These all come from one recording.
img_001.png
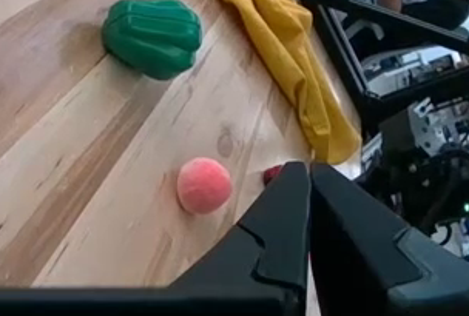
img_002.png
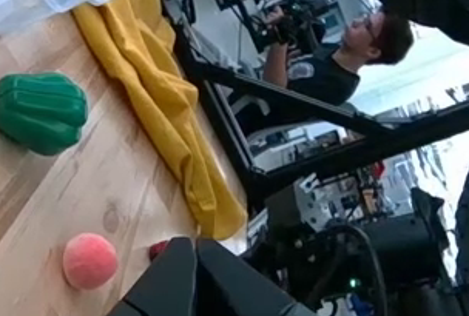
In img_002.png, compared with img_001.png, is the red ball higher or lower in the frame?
Lower.
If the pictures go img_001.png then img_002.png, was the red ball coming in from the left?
No.
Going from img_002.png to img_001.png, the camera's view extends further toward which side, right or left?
Left.
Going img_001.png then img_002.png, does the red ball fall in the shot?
Yes.
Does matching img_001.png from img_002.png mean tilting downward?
Yes.
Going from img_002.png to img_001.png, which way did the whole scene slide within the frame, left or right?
Right.
